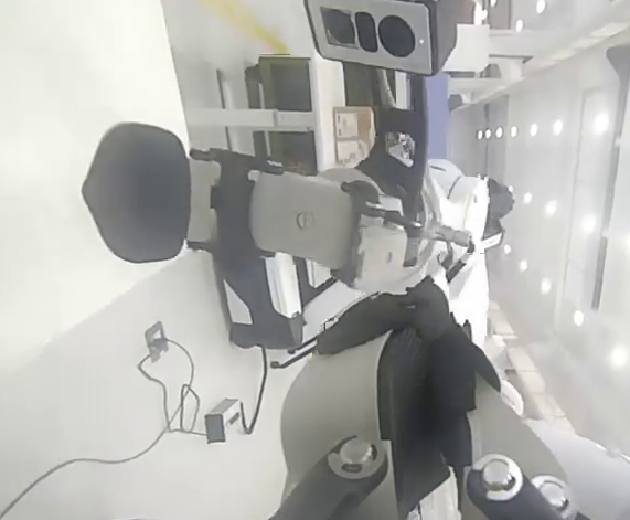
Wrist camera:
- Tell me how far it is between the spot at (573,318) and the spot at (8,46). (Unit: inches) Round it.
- 265 in
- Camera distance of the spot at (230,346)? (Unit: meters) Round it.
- 2.55 m
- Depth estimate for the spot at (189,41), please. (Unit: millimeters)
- 2455 mm
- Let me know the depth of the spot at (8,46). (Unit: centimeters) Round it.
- 39 cm
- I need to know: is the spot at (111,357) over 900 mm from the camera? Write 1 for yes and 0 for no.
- 1
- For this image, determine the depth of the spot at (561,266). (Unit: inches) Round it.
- 245 in
